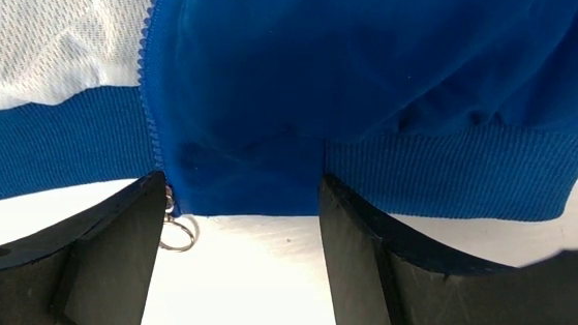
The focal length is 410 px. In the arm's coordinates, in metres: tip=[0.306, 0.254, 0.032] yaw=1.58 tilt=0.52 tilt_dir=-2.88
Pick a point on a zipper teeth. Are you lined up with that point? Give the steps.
Zipper teeth: at (151, 10)
Spot straight below the gripper: (243, 175)
Gap right in the picture: about -0.027 m
Gap up in the picture: about 0.061 m
Picture right, in the arm's axes = (cos(yaw), sin(yaw)) = (cos(1.58), sin(1.58)) = (-0.009, 1.000)
Picture up, in the arm's axes = (-sin(yaw), cos(yaw)) = (-1.000, -0.009)
Move = gap right * picture right + gap up * picture up = -0.027 * (-0.009, 1.000) + 0.061 * (-1.000, -0.009) = (-0.061, -0.028) m
Goal = tip + move = (0.306, 0.254) + (-0.061, -0.028) = (0.245, 0.226) m
Distance to move = sqrt((-0.061)^2 + (-0.028)^2) = 0.067 m
Lined up (within 0.02 m)? 0.067 >= 0.02, so no
